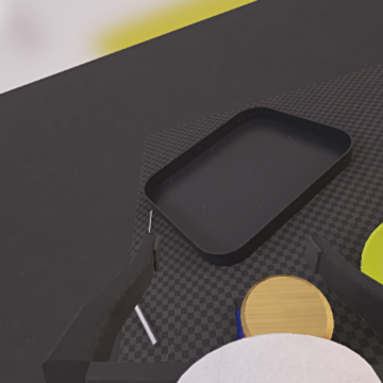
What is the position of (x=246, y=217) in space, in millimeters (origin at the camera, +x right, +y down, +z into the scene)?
(84, 39, 438)

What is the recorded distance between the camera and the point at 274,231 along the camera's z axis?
15.92 inches

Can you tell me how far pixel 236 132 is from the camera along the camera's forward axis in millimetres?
602

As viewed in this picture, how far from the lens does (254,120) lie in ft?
2.006

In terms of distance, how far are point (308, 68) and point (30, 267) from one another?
2.312 meters

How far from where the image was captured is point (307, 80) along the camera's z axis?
2.074m

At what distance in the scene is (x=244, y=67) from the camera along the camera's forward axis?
2.551 m

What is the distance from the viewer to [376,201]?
0.392m

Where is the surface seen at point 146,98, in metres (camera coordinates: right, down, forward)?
(-0.420, -0.881, 2.733)

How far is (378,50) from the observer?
2.065 meters

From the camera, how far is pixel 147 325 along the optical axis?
0.362 m

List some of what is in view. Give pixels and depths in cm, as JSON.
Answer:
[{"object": "can", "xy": [286, 308], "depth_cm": 21.4}, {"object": "tray", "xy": [247, 181], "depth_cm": 49.1}]
